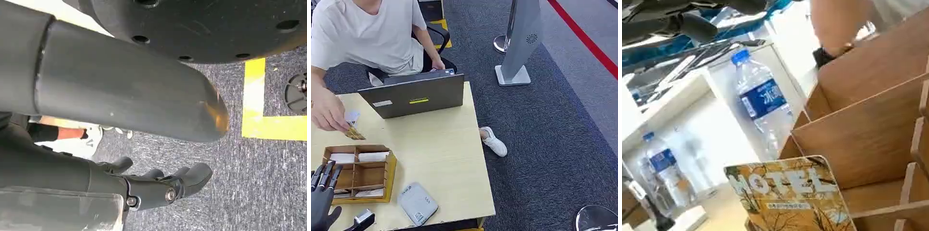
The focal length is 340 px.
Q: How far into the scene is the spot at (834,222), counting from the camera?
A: 0.129 m
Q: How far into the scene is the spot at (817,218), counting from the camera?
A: 0.132 m
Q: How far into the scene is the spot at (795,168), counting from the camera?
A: 0.126 m
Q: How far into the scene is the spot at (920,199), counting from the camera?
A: 0.125 m
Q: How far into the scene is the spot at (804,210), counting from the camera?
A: 0.134 m
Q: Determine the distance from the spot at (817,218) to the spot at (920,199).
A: 0.039 m
